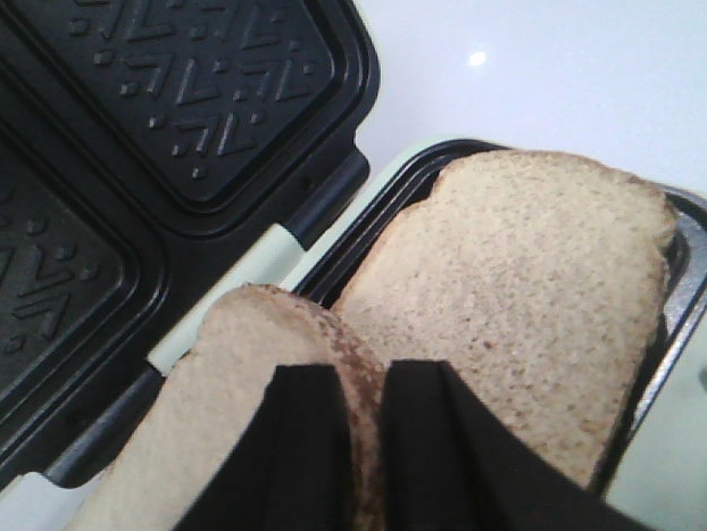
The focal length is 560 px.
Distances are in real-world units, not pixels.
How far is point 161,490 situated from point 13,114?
0.122m

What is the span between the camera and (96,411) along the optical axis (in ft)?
0.689

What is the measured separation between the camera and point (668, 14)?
34.7 centimetres

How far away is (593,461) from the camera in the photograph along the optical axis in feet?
0.480

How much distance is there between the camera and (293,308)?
15.4cm

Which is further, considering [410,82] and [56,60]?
[410,82]

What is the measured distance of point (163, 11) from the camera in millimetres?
194

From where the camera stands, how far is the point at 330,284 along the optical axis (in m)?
0.233

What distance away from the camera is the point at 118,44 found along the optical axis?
0.615 feet

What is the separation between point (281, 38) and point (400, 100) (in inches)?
7.00

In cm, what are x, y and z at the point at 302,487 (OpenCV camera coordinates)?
(-0.7, 3.2, 8.3)

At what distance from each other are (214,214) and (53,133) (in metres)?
0.065

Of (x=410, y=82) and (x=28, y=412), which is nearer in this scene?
(x=28, y=412)

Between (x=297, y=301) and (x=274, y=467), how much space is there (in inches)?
2.86

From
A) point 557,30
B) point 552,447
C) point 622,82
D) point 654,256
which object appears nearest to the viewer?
point 552,447

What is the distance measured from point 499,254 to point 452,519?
132 millimetres

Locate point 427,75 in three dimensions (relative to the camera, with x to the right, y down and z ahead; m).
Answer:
(0.053, -0.136, 0.399)

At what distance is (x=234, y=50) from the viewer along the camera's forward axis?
8.50 inches

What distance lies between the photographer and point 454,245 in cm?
20.7

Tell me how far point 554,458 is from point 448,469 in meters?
0.077

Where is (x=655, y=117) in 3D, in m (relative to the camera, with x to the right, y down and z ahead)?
(0.162, -0.079, 0.302)

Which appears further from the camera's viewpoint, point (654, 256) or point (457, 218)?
point (457, 218)

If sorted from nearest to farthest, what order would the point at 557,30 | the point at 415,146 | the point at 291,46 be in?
the point at 291,46 < the point at 415,146 < the point at 557,30
